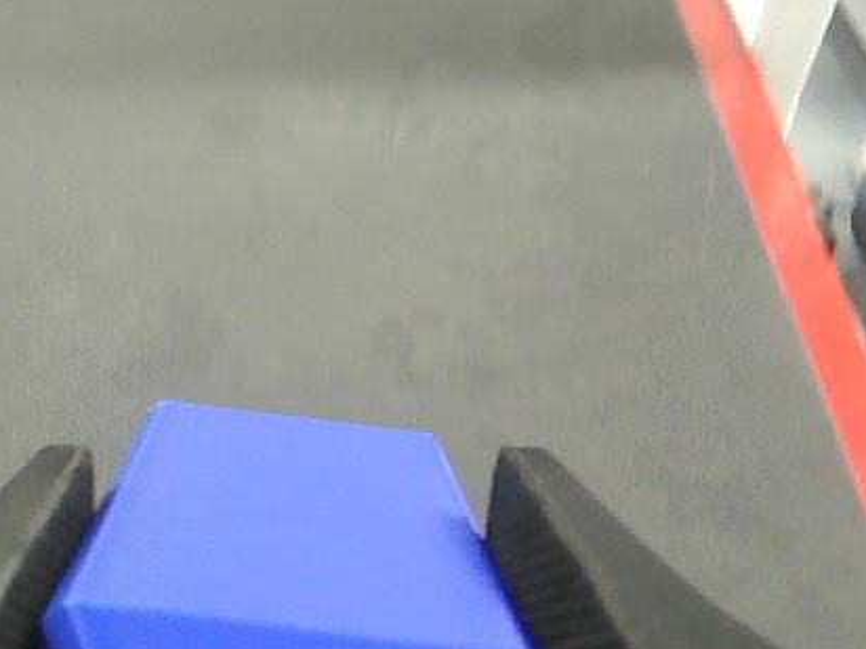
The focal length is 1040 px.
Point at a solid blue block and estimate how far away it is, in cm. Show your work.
Location: (282, 624)
Edges: (53, 602), (507, 602)
Apparent size = 507 - 53 = 454 px
Real size ≈ 4.2 cm
Distance from the camera = focal length × real size / apparent size = 1040 × 4.2 / 454 = 9.6 cm
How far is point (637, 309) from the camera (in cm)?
49.9
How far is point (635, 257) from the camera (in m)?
0.523
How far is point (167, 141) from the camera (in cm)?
59.8
